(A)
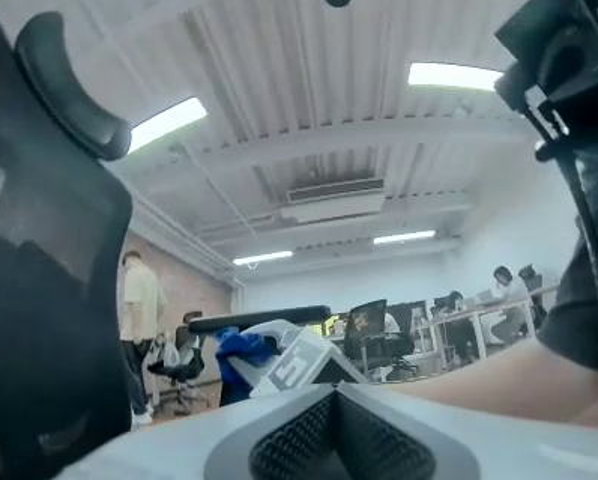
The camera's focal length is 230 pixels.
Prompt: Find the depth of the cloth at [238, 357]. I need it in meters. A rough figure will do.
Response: 0.3

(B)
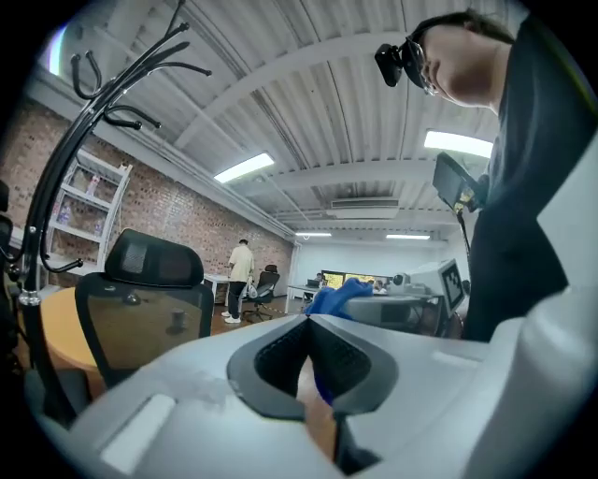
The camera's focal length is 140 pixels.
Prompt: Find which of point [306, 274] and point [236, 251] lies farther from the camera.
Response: point [306, 274]

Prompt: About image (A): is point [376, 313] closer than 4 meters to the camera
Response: yep

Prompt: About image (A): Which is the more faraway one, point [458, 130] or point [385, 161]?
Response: point [385, 161]

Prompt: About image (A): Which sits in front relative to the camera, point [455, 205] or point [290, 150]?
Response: point [290, 150]

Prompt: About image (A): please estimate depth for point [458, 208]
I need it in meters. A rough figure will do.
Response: 3.6

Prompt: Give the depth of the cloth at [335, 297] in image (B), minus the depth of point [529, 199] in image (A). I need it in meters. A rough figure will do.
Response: -2.0

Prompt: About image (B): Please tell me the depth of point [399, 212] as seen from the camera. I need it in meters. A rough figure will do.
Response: 3.2

